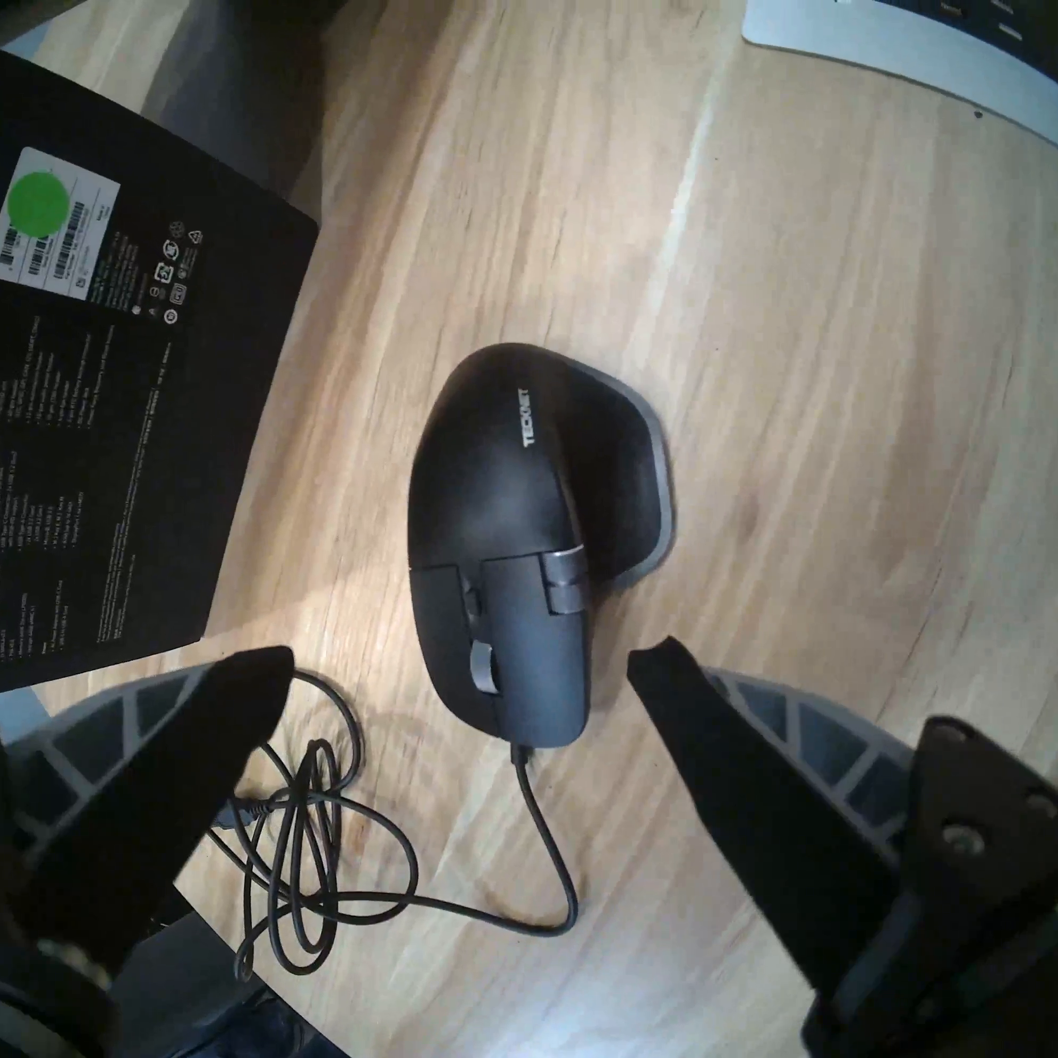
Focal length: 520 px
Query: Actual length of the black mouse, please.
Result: Measured along its longest side, the black mouse is about 116 millimetres.
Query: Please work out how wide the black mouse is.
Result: From the image, the width of the black mouse is estimated at 71 millimetres.
